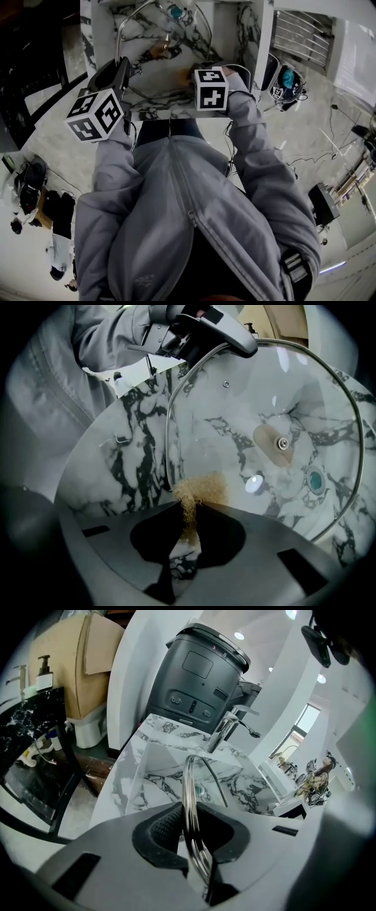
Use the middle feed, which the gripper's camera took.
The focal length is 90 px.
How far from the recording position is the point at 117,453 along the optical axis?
6.7cm

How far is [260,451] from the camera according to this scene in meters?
0.15

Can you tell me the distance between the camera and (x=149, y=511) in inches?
2.56

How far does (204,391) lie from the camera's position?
19.2 centimetres

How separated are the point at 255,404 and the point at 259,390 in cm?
4.1

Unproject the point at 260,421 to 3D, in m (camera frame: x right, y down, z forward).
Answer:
(0.185, -0.095, 0.190)

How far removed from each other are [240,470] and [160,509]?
0.479 ft

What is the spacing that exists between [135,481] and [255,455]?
0.664 ft

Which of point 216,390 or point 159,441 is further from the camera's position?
point 216,390

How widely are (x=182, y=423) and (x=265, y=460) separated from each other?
0.19 m

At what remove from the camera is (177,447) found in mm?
164

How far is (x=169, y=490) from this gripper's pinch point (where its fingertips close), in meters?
0.04

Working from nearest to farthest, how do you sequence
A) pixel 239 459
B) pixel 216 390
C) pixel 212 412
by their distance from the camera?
1. pixel 239 459
2. pixel 216 390
3. pixel 212 412

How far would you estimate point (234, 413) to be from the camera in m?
0.23

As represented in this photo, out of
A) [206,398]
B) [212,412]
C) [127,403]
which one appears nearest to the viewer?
[127,403]

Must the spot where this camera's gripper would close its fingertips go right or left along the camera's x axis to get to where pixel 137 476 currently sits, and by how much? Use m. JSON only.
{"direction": "left", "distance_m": 0.049}

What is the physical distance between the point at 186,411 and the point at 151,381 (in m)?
0.12

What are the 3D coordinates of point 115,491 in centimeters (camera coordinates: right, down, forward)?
(-6.6, 3.0, 6.1)

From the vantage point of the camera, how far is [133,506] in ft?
0.25

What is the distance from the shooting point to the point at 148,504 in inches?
3.68

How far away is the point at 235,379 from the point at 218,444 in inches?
6.33

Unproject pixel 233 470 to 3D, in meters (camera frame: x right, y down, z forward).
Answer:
(0.082, 0.024, 0.156)

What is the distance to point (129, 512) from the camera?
69 millimetres

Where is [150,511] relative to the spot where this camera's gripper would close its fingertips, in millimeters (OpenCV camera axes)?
(-27, -7, -42)

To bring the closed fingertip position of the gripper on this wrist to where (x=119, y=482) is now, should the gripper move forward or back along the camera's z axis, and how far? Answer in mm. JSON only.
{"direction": "back", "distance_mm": 41}

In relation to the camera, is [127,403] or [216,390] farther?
[216,390]

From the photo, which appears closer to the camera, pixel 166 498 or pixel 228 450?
pixel 166 498
